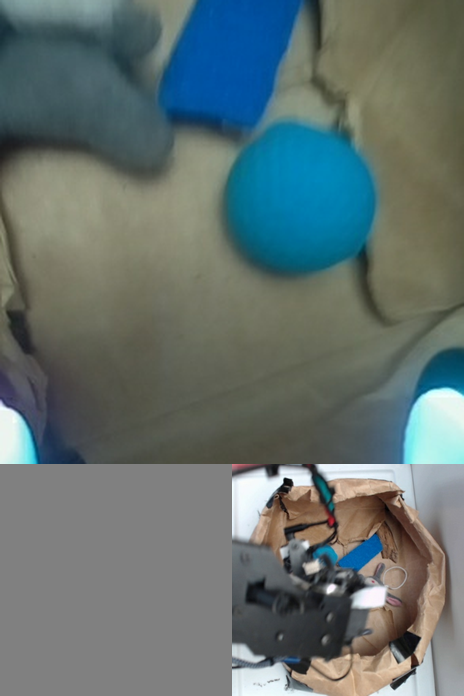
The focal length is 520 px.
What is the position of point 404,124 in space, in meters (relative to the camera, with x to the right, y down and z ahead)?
(0.056, -0.035, 0.170)

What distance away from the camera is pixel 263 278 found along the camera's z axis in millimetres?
158

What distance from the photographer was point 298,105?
0.159 m

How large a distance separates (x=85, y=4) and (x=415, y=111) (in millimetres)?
111

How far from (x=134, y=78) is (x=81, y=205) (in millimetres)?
38

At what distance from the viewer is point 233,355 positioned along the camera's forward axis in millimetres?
156

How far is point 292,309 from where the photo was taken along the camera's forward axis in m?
0.160

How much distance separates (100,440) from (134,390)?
1.7cm

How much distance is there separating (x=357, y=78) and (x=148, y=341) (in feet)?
0.335

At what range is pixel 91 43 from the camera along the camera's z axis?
11.6 cm

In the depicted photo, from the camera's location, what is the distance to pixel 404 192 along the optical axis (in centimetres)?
16.8

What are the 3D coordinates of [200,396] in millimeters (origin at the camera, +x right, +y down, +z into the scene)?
(-9, 48, 153)

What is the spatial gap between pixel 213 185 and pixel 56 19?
63mm

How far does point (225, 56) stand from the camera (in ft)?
0.443

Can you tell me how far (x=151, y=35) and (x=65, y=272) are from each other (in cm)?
6.7

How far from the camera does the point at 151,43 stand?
4.84 inches

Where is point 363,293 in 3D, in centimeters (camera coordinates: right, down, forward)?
(4.1, 1.9, 16.6)

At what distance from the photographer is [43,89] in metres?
0.113
